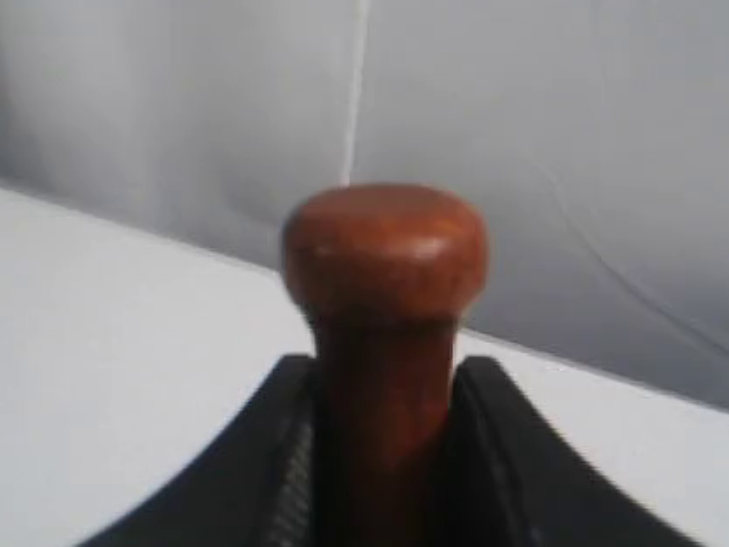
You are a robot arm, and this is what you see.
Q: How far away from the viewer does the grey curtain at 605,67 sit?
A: Roughly 45.5 centimetres
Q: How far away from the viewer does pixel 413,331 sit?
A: Roughly 10.0 centimetres
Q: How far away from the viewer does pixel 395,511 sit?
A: Roughly 10.1 centimetres
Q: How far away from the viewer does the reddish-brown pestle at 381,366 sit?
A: Roughly 10.1 centimetres
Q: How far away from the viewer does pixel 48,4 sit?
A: Roughly 57.2 centimetres
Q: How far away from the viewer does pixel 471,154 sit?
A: Roughly 51.3 centimetres
